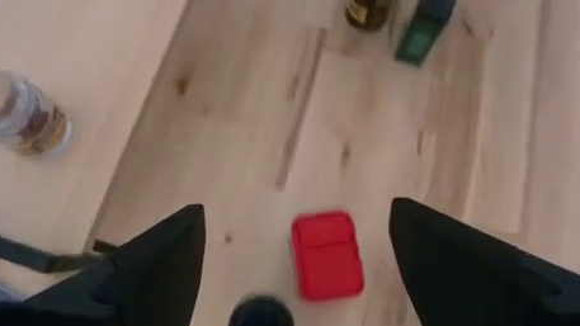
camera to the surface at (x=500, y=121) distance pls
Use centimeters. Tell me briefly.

The surface at (x=500, y=121) has a depth from the camera of 44 centimeters.

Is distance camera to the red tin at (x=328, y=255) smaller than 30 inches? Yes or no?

yes

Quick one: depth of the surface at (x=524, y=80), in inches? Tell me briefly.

From the lens, the surface at (x=524, y=80) is about 18 inches away.

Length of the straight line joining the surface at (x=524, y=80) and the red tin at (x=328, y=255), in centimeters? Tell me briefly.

Going straight from the surface at (x=524, y=80) to the red tin at (x=328, y=255) covers 31 centimeters.

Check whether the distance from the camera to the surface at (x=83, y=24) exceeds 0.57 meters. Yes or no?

no

